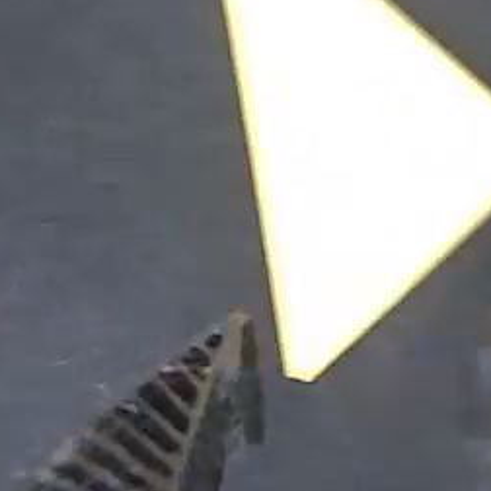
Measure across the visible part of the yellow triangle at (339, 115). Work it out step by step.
True size ~ 4.7 cm
Endpoints: (246, 131), (490, 90)
Apparent size = sqrt((490 - 246)**2 + (131 - 90)**2) = 247 px
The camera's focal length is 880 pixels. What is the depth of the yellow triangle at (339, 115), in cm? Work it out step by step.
Depth = focal length * true size / apparent size = 880 * 4.7 / 247 = 16.7 cm
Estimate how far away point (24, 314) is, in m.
0.188
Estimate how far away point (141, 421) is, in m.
0.109
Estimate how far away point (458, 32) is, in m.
0.162
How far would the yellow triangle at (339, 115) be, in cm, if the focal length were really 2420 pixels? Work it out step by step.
Depth = focal length * true size / apparent size = 2420 * 4.7 / 247 = 46.0 cm
